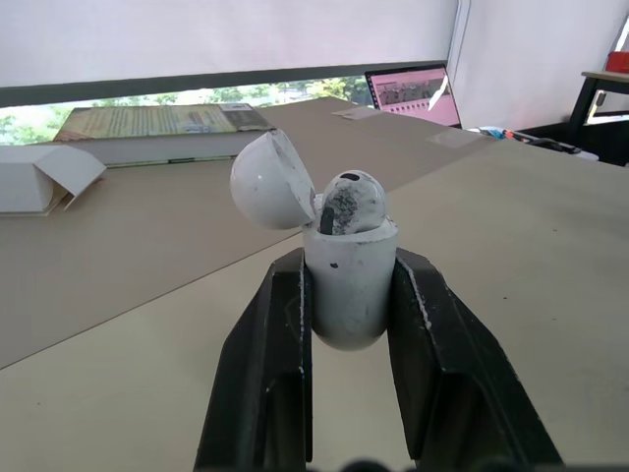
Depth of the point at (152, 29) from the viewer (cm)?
65.0 centimetres
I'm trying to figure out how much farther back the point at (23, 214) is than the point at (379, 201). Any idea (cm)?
22.8 centimetres
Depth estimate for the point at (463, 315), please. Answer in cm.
6.9 centimetres
